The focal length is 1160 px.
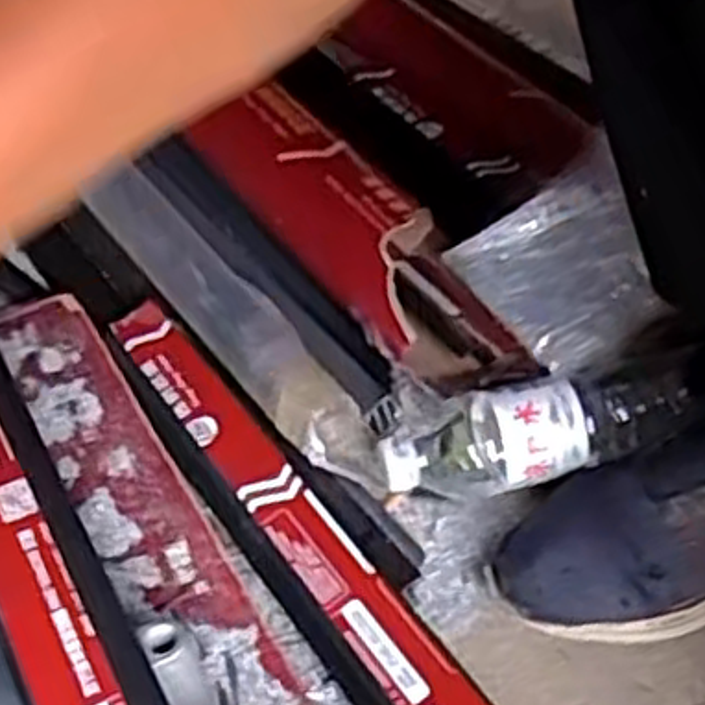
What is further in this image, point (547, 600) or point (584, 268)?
point (584, 268)

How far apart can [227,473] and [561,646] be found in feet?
0.712

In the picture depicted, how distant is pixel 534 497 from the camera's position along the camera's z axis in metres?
0.699

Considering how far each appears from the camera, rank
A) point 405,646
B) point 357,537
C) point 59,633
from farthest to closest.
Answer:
point 357,537 → point 405,646 → point 59,633

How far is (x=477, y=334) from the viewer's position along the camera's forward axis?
2.408 ft

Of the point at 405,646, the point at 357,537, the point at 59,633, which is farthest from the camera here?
the point at 357,537

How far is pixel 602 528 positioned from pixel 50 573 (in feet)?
0.958

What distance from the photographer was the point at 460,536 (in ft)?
2.291

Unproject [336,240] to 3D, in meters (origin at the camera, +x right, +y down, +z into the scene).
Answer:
(-0.010, -0.072, 0.752)

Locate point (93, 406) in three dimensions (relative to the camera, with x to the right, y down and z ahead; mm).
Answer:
(-170, 36, 751)

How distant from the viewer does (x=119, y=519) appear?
682 mm

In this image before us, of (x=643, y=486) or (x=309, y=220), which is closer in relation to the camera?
(x=643, y=486)

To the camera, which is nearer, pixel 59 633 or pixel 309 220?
pixel 59 633

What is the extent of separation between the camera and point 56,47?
32.7cm

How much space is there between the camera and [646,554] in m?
0.612

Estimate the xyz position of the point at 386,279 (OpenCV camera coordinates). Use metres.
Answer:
(0.021, -0.044, 0.715)

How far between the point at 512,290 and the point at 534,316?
0.029 m

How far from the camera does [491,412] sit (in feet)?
2.326

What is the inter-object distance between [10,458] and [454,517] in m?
0.270

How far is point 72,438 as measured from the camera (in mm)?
730

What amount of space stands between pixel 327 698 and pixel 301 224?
0.314 m

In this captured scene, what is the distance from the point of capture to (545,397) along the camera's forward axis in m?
0.685

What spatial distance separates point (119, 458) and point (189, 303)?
11.2 cm
